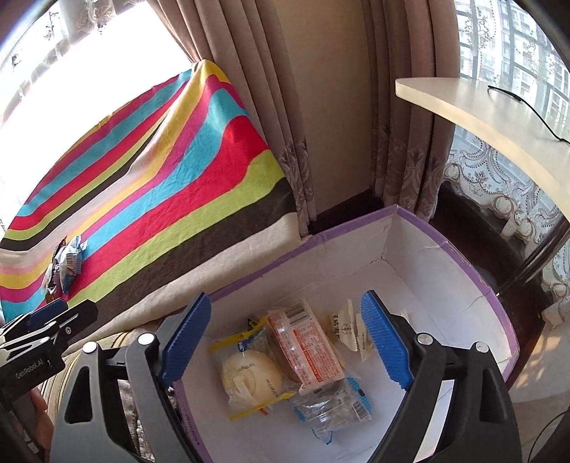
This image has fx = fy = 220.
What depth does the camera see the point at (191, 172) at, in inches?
12.3in
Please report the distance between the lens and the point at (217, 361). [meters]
0.238m
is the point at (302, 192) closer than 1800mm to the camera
yes
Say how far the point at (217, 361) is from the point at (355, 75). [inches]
31.9in
